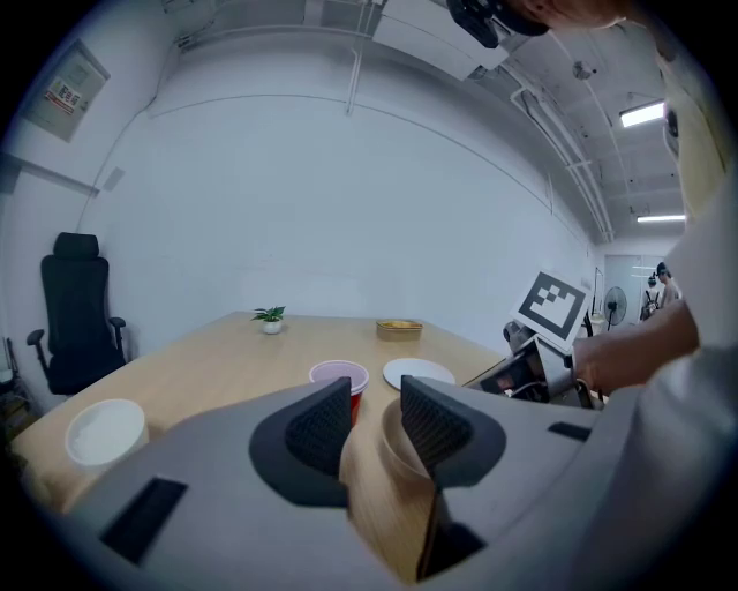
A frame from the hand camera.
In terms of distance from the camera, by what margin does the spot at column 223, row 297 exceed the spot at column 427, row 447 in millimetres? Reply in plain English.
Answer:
The spot at column 223, row 297 is 675 millimetres farther back.
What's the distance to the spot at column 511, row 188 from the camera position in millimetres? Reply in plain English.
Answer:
Maybe 1288 millimetres.
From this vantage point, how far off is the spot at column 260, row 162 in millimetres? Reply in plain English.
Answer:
Roughly 736 millimetres from the viewpoint.
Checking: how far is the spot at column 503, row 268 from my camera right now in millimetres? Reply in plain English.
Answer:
Close to 1288 millimetres.
